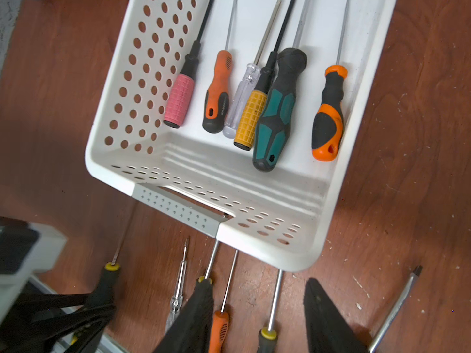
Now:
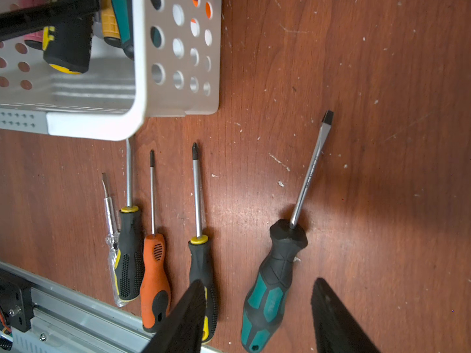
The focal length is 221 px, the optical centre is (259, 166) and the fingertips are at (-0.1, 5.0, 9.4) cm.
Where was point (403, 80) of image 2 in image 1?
out of view
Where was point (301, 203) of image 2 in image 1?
[383, 334]
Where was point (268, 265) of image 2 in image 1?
out of view
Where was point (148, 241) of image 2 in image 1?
[217, 319]
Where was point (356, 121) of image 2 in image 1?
[438, 276]
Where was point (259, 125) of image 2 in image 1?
[348, 249]
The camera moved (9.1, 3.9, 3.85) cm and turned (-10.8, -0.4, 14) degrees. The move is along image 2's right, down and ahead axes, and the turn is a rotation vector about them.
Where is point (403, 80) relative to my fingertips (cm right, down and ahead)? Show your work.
Same point in image 1: out of view, so can't triangulate
Depth ≈ 13.2 cm
Right of the camera ≈ 8.7 cm
Down from the camera ≈ -4.8 cm
Offset = (right, down, depth) - fingertips = (8.7, -4.8, 13.2) - (-0.1, 5.0, 9.4) = (8.8, -9.8, 3.8) cm
Between the fingers? no
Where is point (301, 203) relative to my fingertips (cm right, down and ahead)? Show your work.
Same point in image 1: (383, 334)
Lens distortion: small
With the camera's turn undone = (383, 334) rotated by (10.8, 0.4, -14) degrees = (401, 247)
Parallax in x = 401 - 301 = 100 px
Pixels from centre = 401 - 259 = 142 px
Depth = (focal length · move right - pixels from centre · move ahead) / parallax = (221 · 9.1 - 142 · 3.85) / 100 = (2011.1 - 546.7) / 100 = 1464.4 / 100 = 14.6 cm
Right of the camera = (x - centre x) · depth / focal length = (301 - 259) · 14.6 / 221 = 2.8 cm
Down from the camera = (y - centre y) · depth / focal length = (203 - 166) · 14.6 / 221 = 2.4 cm
Offset = (right, down, depth) - fingertips = (2.8, 2.4, 14.6) - (-0.1, 5.0, 9.4) = (2.9, -2.6, 5.2) cm
Between the fingers? no
